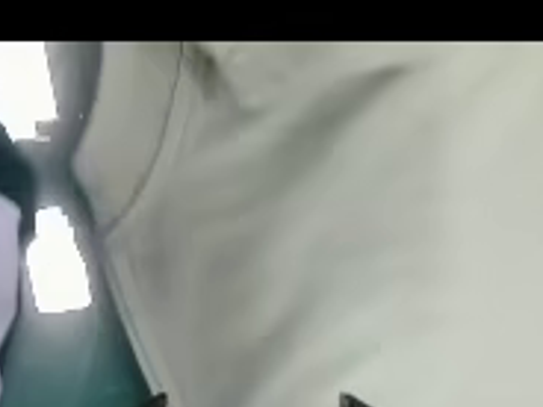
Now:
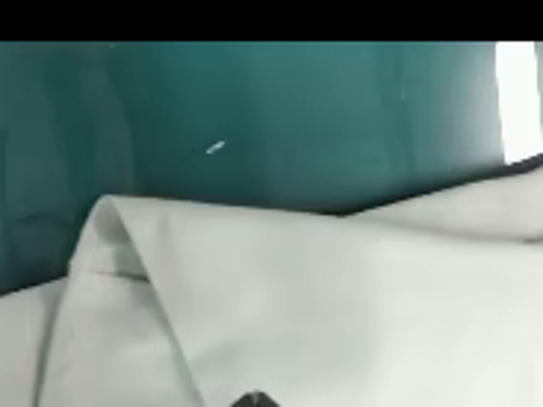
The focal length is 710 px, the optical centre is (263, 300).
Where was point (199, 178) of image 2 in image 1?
out of view
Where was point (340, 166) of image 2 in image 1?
out of view
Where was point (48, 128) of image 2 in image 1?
out of view
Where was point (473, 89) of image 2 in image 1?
out of view
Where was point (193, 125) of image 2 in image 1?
out of view
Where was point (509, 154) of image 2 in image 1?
out of view
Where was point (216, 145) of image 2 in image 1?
out of view
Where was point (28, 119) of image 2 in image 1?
out of view
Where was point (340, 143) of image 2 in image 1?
out of view
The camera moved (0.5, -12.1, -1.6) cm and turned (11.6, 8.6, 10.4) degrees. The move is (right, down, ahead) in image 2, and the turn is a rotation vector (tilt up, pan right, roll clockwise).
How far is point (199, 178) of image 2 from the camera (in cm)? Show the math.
Match in image 1: out of view, so can't triangulate
Depth ≈ 25.6 cm
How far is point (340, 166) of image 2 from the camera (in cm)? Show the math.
Match in image 1: out of view, so can't triangulate
Depth ≈ 27.3 cm
